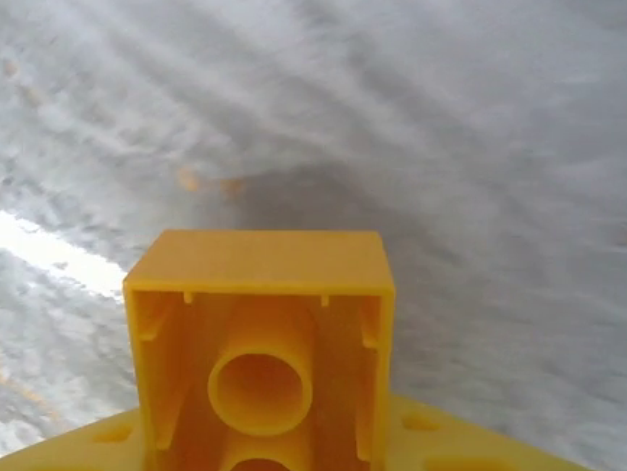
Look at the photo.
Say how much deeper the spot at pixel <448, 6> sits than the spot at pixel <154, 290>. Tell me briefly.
Looks like 2.1 cm.
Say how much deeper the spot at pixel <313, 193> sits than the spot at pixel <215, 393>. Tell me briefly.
Looks like 2.2 cm.
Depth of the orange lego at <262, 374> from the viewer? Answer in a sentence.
I'd estimate 8.3 cm.
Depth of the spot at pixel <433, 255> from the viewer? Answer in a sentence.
That's 9.9 cm.
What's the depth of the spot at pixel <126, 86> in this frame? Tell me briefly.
Close to 9.2 cm.
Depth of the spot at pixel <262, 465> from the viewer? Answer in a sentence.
It's about 8.5 cm away.
